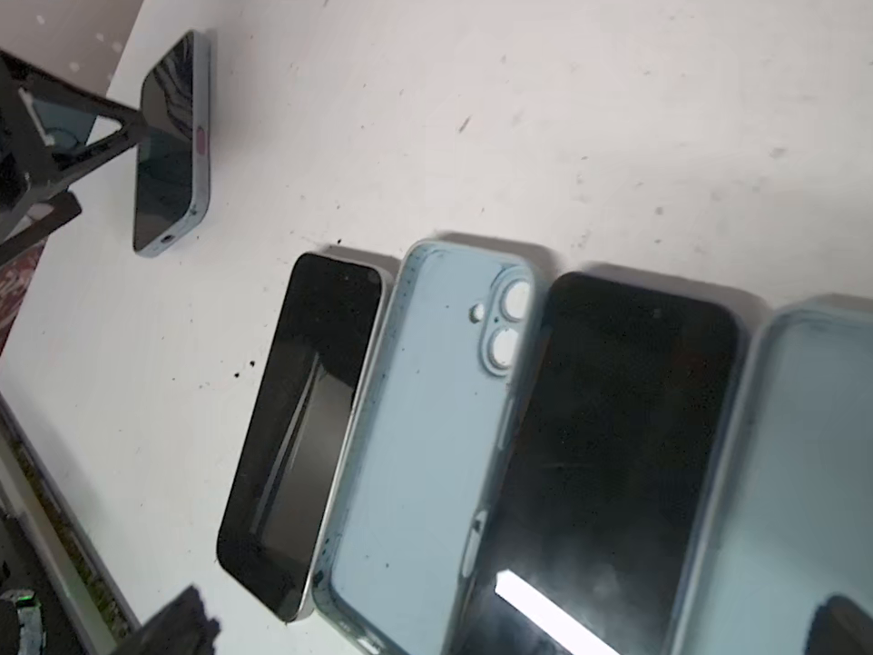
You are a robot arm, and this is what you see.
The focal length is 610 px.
A card covers exactly one half of the image, right or left. Which half must it be if the dark phone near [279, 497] is showing?
1: left 2: right
2: right
If the robot's leftward approach in the camera view was meant to end in line with the dark phone, which error did it make, overshot or stopped short?
1: overshot 2: stopped short
2: stopped short
